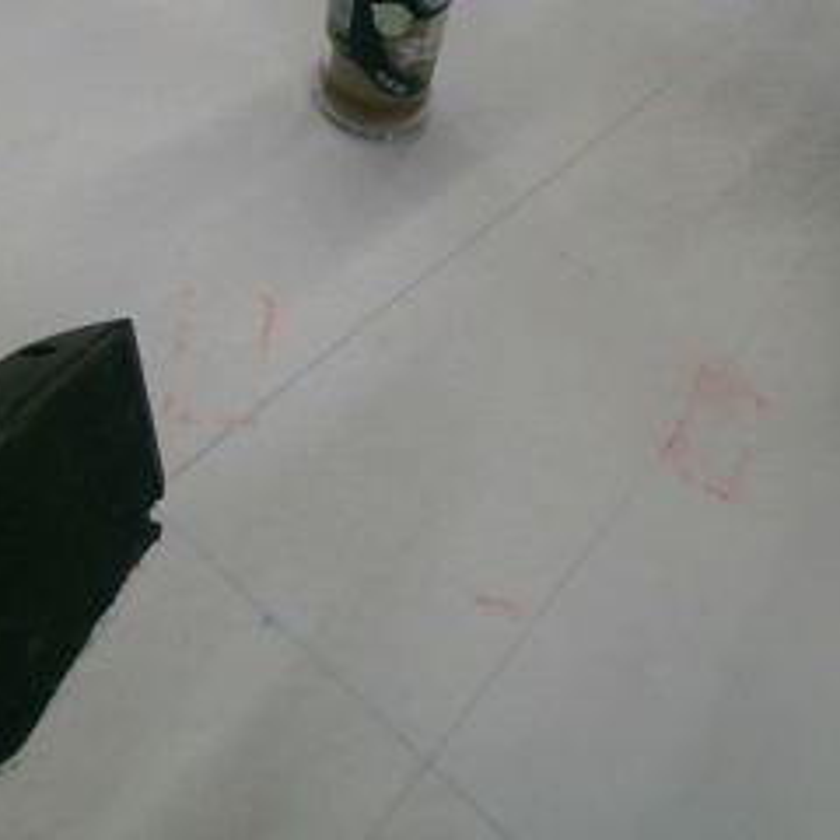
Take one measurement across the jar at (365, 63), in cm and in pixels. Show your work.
Real span ~ 3.6 cm
Endpoints: (322, 58), (433, 73)
Span in pixels = sqrt((433 - 322)**2 + (73 - 58)**2) = 112 px
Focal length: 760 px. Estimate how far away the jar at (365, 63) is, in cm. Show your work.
Distance from the camera = focal length * real span / span in pixels = 760 * 3.6 / 112 = 24.4 cm
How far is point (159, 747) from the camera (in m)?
0.160
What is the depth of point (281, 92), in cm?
26.3
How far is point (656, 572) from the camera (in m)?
0.213
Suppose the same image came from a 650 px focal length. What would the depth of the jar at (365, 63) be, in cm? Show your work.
Distance from the camera = focal length * real span / span in pixels = 650 * 3.6 / 112 = 20.9 cm
